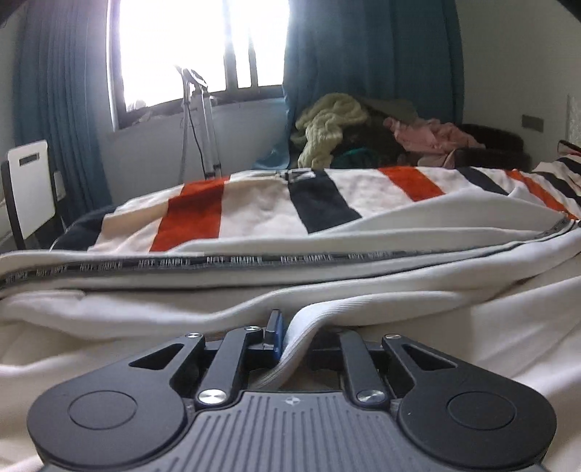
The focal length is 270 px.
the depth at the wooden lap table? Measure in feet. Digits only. No wooden lap table in view
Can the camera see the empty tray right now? Nope
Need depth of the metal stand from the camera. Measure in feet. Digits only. 4.3
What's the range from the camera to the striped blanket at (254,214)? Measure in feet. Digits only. 1.4
